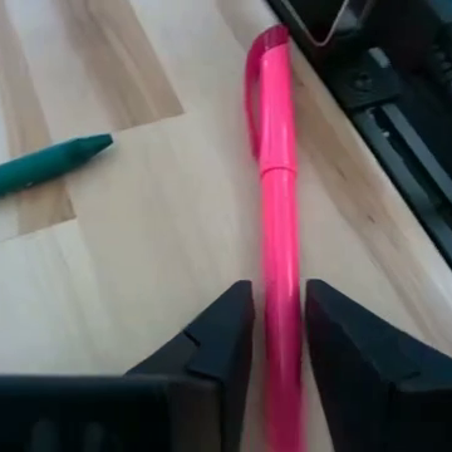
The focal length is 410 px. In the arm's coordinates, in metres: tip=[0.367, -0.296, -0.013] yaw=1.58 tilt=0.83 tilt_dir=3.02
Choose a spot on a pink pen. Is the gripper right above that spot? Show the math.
Pink pen: at (270, 163)
Where the gripper would land: (280, 301)
Error right in the picture ≈ -0.007 m
Error up in the picture ≈ 0.028 m
Picture right, in the arm's axes = (cos(yaw), sin(yaw)) = (cos(1.58), sin(1.58)) = (-0.009, 1.000)
Picture up, in the arm's axes = (-sin(yaw), cos(yaw)) = (-1.000, -0.009)
Move = error right * picture right + error up * picture up = -0.007 * (-0.009, 1.000) + 0.028 * (-1.000, -0.009) = (-0.028, -0.007) m
Goal = tip + move = (0.367, -0.296) + (-0.028, -0.007) = (0.339, -0.303) m
Distance to move = sqrt((-0.028)^2 + (-0.007)^2) = 0.029 m
Lined up (within 0.02 m)? 0.029 >= 0.02, so no
